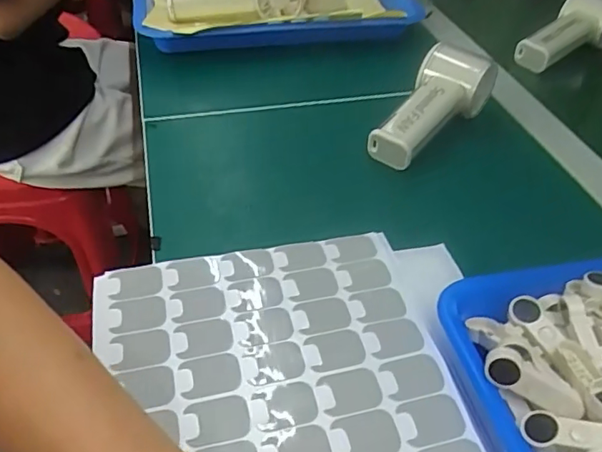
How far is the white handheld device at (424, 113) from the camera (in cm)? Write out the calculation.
Edge pixels: (474, 52), (391, 167)
Actual size ≈ 12.6 cm
Apparent size = √((474 − 391)² + (167 − 52)²) = 142 px
Focal length ≈ 550 px
Distance = focal length × actual size ÷ apparent size = 550 × 12.6 ÷ 142 = 48.8 cm
